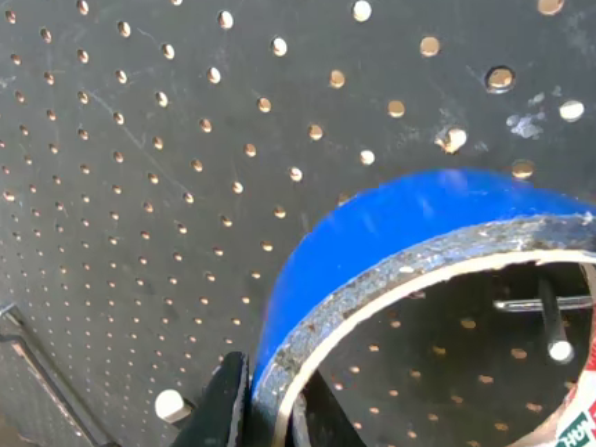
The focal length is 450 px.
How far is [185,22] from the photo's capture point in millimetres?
150

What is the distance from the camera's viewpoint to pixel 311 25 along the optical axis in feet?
0.438

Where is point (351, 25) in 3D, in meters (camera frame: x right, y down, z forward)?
(0.015, -0.056, 0.129)

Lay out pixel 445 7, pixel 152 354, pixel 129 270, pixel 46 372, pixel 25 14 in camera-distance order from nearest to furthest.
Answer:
1. pixel 445 7
2. pixel 25 14
3. pixel 129 270
4. pixel 152 354
5. pixel 46 372

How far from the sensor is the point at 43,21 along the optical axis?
17.6cm

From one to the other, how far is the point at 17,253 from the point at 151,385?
0.427 ft

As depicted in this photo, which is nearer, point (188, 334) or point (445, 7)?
point (445, 7)

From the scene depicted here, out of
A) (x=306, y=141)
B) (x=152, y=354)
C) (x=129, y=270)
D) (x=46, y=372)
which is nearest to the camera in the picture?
(x=306, y=141)

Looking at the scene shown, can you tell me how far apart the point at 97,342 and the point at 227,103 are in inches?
9.07

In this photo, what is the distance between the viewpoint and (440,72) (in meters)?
0.126

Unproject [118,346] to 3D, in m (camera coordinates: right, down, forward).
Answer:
(-0.123, 0.084, 0.301)

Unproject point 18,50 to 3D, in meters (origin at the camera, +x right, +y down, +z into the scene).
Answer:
(-0.124, -0.077, 0.191)

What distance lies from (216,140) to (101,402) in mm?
313

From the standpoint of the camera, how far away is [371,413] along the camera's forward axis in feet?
0.699

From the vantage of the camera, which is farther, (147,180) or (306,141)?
(147,180)

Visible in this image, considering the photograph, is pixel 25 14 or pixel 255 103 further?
pixel 25 14

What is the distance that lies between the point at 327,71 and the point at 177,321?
0.168 m

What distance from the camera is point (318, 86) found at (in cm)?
14.3

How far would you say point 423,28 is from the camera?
0.122 meters

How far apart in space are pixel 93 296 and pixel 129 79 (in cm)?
16.3

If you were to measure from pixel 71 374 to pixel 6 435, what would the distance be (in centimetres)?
32.6

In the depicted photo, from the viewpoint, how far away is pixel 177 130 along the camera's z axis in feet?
0.580

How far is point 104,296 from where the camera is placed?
0.901ft
